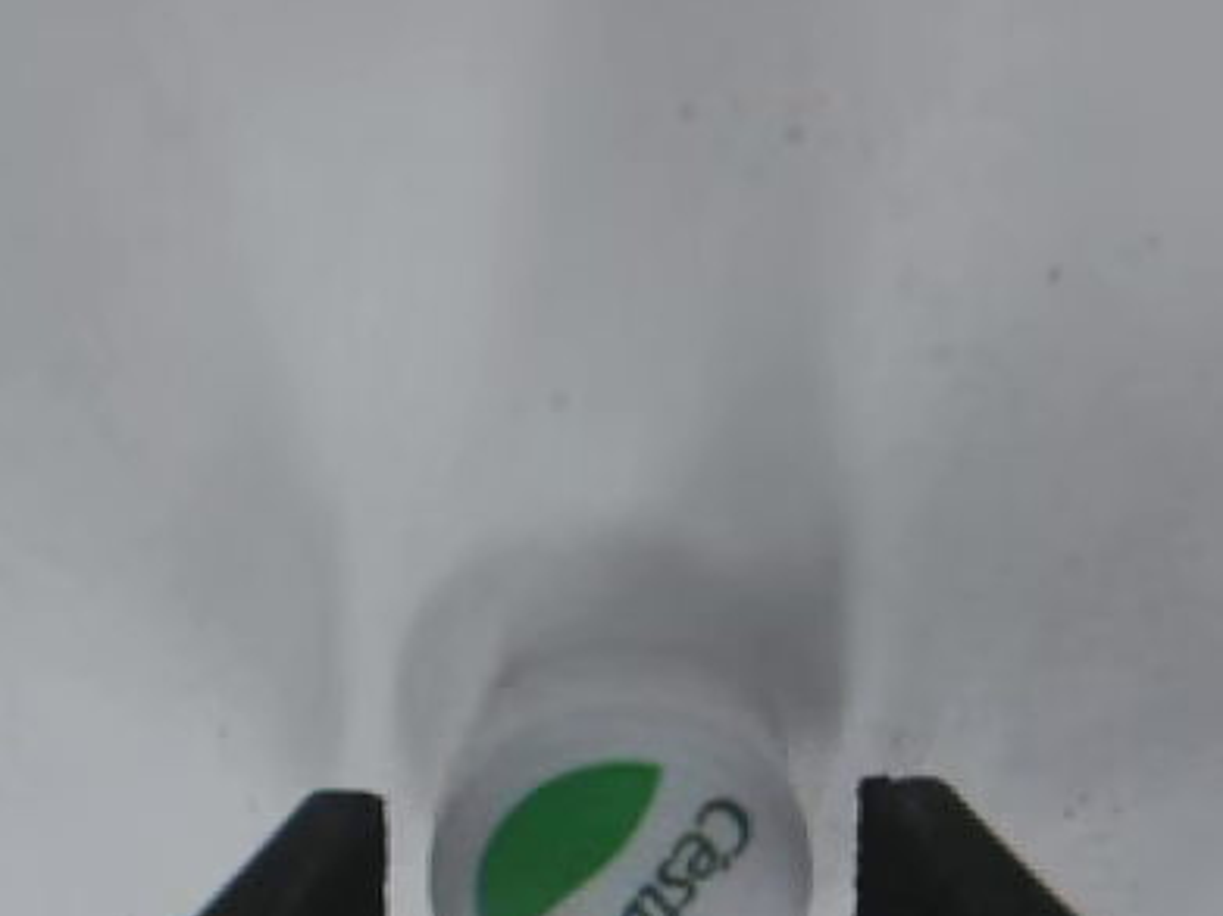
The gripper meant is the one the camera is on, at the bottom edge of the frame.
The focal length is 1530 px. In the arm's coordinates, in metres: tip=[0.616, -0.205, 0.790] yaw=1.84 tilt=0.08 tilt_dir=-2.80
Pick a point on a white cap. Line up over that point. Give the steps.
White cap: pixel (620, 858)
Going straight down, the gripper lands at: (630, 902)
Offset right in the picture ~ -0.001 m
Offset up in the picture ~ 0.007 m
Picture right, in the arm's axes = (cos(yaw), sin(yaw)) = (cos(1.84), sin(1.84)) = (-0.266, 0.964)
Picture up, in the arm's axes = (-sin(yaw), cos(yaw)) = (-0.964, -0.266)
Move = offset right * picture right + offset up * picture up = -0.001 * (-0.266, 0.964) + 0.007 * (-0.964, -0.266) = (-0.006, -0.003) m
Target = tip + move = (0.616, -0.205) + (-0.006, -0.003) = (0.610, -0.208) m
Length of the move = sqrt((-0.006)**2 + (-0.003)**2) = 0.007 m
Lined up already (within 0.02 m)? 0.007 < 0.02, so yes
